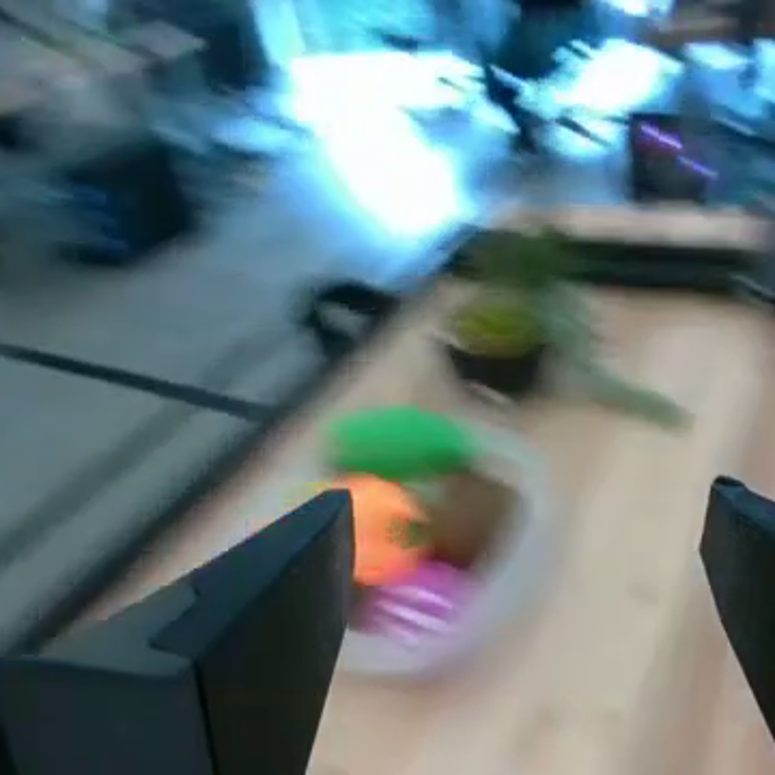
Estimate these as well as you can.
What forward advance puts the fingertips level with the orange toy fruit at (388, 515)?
8.4 inches

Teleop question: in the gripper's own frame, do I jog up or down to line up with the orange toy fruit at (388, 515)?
down

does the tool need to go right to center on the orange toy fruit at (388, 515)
nope

